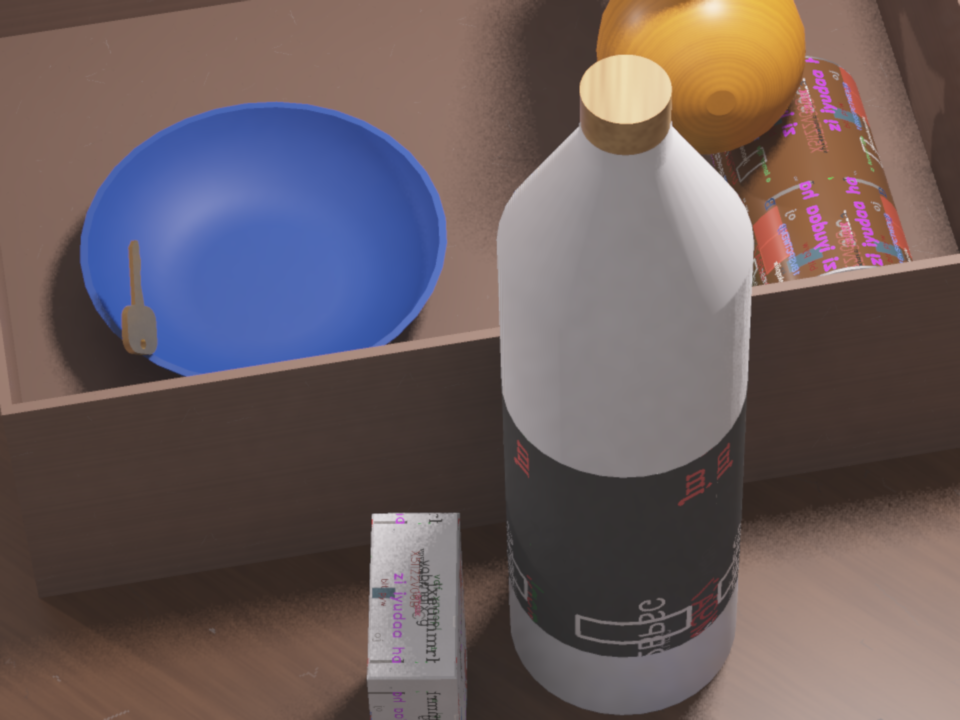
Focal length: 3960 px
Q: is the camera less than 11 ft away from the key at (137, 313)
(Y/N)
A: Y.
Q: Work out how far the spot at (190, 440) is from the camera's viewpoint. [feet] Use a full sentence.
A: The spot at (190, 440) has a depth from the camera of 4.9 ft.
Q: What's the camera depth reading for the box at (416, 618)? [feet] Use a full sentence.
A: From the look of it, the box at (416, 618) is 4.7 ft from the camera.
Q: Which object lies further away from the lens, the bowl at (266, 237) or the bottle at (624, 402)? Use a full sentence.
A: Of the bowl at (266, 237) and the bottle at (624, 402), the one with the larger depth is the bowl.
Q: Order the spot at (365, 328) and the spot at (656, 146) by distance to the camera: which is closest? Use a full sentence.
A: Comparing the spot at (365, 328) and the spot at (656, 146), the smaller distance from the camera belongs to the spot at (656, 146).
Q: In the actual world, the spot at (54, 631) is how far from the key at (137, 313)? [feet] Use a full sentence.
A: distance from the spot at (54, 631) to the key at (137, 313) is roughly 0.4 ft
